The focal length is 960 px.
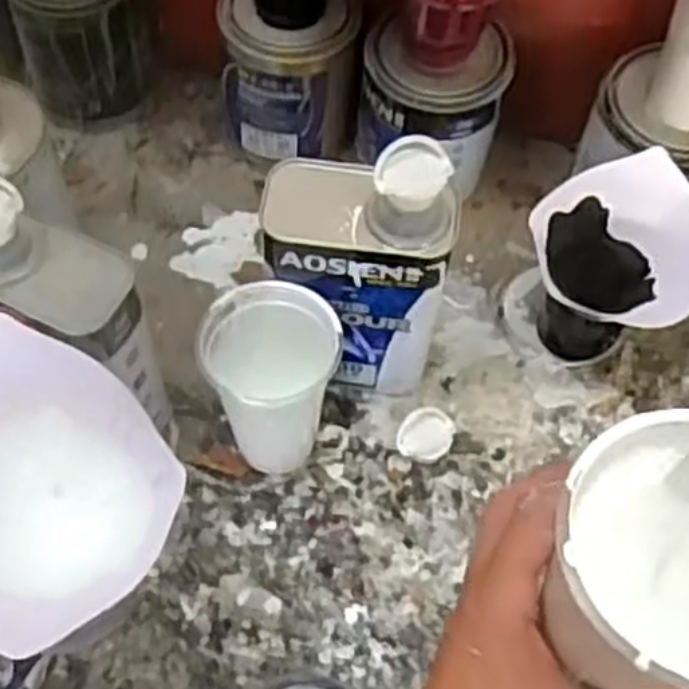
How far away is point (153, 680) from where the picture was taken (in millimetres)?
595

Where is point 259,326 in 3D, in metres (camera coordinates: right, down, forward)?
(-0.058, -0.012, 0.649)

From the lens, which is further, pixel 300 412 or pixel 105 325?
pixel 300 412

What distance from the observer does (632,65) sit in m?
0.675

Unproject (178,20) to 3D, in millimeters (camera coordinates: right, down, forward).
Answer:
(-143, -279, 819)

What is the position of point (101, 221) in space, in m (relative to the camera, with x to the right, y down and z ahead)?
(-0.201, -0.101, 0.777)

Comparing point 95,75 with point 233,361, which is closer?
point 233,361

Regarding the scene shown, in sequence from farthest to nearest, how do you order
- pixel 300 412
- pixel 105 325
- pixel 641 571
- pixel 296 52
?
pixel 296 52 → pixel 300 412 → pixel 105 325 → pixel 641 571

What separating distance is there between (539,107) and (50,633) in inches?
23.68

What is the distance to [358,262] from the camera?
57.2 cm

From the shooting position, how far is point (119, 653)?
59.8cm

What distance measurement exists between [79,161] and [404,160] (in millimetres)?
373

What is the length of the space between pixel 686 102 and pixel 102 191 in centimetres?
44.7

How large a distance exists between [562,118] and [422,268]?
299mm

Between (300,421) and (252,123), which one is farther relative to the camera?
(252,123)

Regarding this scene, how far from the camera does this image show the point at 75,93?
2.523 feet

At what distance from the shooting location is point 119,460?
1.386 feet

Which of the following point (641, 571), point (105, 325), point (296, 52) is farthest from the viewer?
point (296, 52)

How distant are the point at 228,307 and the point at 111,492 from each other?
186mm

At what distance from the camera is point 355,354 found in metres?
0.654

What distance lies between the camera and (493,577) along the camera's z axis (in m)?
0.362

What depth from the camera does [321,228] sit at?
566 mm

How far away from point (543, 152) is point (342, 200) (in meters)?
0.298
